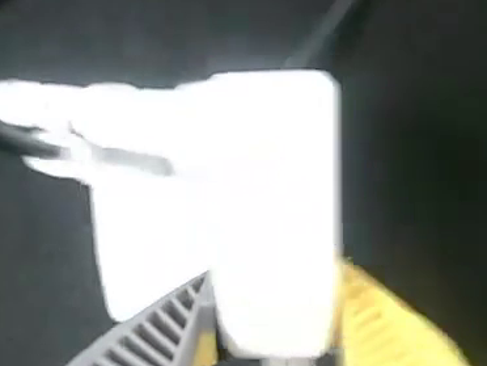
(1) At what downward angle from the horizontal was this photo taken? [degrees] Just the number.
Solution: 82
